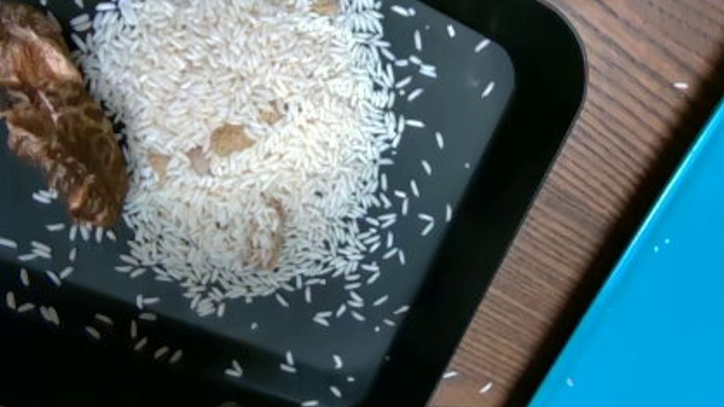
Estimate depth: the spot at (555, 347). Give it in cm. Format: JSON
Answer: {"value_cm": 24.0}
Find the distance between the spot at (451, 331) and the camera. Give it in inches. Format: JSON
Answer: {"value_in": 7.8}
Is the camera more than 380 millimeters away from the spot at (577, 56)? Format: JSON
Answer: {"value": false}
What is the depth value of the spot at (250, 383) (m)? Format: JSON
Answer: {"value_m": 0.232}
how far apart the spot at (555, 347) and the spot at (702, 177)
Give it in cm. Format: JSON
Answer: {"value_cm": 9.6}
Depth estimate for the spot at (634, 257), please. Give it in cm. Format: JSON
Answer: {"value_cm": 22.8}
